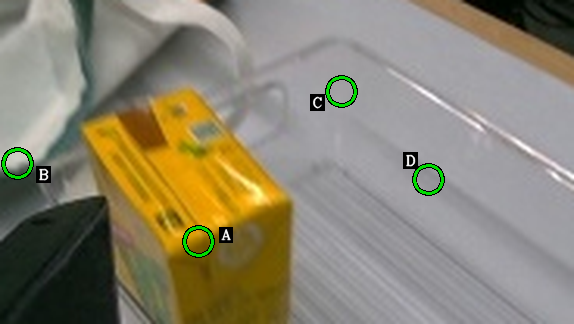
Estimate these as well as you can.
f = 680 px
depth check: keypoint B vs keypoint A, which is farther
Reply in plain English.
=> Looks like keypoint B.
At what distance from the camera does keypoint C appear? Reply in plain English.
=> Close to 42.6 cm.
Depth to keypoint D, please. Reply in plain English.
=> Keypoint D sits about 36.6 cm away.
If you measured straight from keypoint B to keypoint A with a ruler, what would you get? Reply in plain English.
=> Best guess: 17.9 cm.
